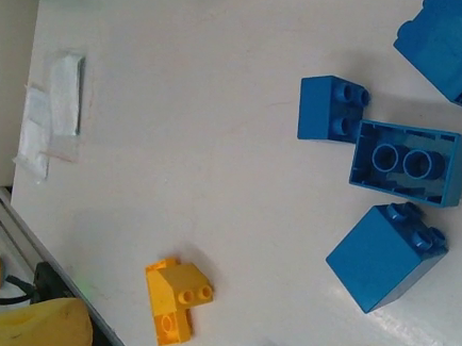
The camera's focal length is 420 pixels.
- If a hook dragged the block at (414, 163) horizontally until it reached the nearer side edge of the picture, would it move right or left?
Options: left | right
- right
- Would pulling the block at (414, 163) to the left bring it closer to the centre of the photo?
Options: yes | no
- yes
